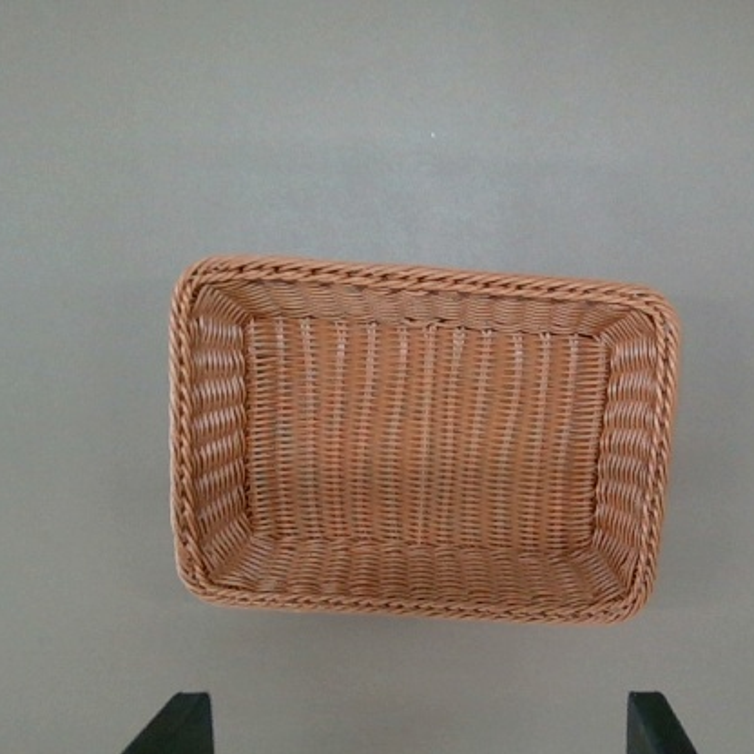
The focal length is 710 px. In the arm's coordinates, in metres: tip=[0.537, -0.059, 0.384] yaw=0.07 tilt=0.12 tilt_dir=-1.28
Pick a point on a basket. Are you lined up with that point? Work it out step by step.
Basket: pixel (426, 443)
Going straight down, the gripper lands at: (438, 423)
Error right in the picture: about -0.009 m
Error up in the picture: about -0.014 m
Picture right, in the arm's axes = (cos(yaw), sin(yaw)) = (cos(0.07), sin(0.07)) = (0.998, 0.070)
Picture up, in the arm's axes = (-sin(yaw), cos(yaw)) = (-0.070, 0.998)
Move = error right * picture right + error up * picture up = -0.009 * (0.998, 0.070) + (-0.014) * (-0.070, 0.998) = (-0.008, -0.015) m
New position = tip + move = (0.537, -0.059) + (-0.008, -0.015) = (0.529, -0.074) m
Distance to move = sqrt((-0.008)^2 + (-0.015)^2) = 0.017 m
Lined up (within 0.02 m)? 0.017 < 0.02, so yes
